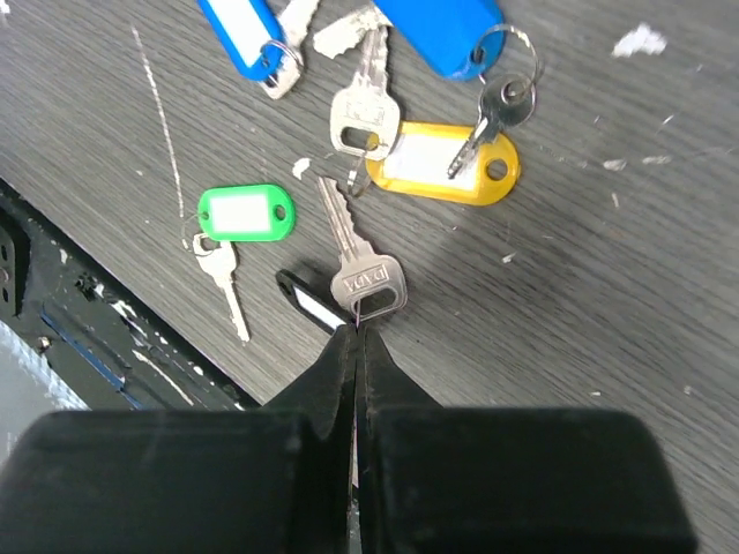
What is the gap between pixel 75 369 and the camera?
0.962ft

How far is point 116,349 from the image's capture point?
26.4 centimetres

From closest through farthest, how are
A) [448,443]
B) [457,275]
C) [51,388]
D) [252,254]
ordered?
[448,443] → [457,275] → [252,254] → [51,388]

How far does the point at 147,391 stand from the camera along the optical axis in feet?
0.86

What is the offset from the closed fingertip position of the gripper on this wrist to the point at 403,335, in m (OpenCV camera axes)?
(0.017, 0.001, 0.015)

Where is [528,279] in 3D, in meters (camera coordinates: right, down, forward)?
(0.050, -0.001, 0.136)

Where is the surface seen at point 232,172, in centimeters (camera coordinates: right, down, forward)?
(-5.2, -4.4, 18.0)

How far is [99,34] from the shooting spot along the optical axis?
193mm

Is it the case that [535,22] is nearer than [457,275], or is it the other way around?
[535,22]

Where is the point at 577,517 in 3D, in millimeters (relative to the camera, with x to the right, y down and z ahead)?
(14, 16, 30)

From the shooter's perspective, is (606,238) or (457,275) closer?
(606,238)

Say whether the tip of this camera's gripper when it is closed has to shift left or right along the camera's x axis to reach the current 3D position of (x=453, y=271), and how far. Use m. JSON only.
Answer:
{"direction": "right", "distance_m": 0.031}

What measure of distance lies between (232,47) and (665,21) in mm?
128

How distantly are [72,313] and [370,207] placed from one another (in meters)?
0.22

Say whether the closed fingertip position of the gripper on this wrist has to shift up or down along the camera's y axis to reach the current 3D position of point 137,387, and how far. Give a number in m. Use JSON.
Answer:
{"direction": "down", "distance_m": 0.044}

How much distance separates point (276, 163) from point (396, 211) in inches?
2.02

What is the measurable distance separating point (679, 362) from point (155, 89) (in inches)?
8.30

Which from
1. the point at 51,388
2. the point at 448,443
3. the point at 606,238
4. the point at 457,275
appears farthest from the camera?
the point at 51,388

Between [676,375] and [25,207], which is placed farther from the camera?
[25,207]

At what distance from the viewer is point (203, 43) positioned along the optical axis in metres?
0.17

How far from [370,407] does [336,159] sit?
9.9 centimetres

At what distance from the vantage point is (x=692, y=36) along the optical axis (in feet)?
0.33

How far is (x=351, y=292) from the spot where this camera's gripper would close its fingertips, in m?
0.02

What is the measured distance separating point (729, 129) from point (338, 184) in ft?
0.35

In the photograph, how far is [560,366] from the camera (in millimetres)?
139

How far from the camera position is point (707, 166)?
0.11 m

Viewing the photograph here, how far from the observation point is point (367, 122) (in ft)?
0.46
